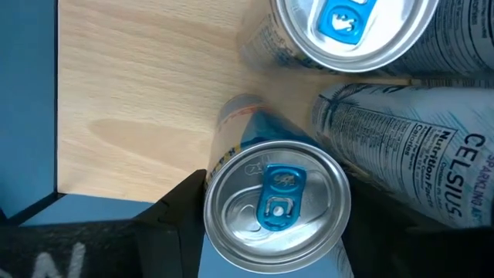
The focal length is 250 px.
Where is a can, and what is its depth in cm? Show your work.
Location: (276, 203)
Endpoints: (207, 177), (350, 197)
Apparent span = sqrt((350 - 207)^2 + (197 - 177)^2) = 144 px
Actual span: about 4.9 cm
Depth = focal length * actual span / apparent span = 250 * 4.9 / 144 = 8.5 cm
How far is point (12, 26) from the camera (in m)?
0.189
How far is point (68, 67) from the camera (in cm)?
19.2
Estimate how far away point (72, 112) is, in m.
0.201
